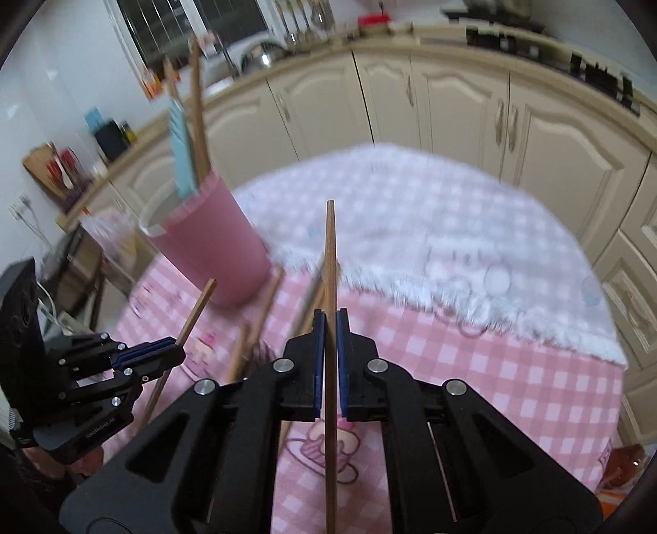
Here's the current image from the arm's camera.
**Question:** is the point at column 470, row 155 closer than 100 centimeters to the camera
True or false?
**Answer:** true

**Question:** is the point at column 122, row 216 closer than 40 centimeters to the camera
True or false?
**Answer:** false

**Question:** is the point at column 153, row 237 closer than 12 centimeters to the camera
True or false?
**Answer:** false

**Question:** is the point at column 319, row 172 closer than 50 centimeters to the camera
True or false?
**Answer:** true

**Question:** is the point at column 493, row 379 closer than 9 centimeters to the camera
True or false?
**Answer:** false

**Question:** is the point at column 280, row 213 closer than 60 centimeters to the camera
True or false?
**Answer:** true

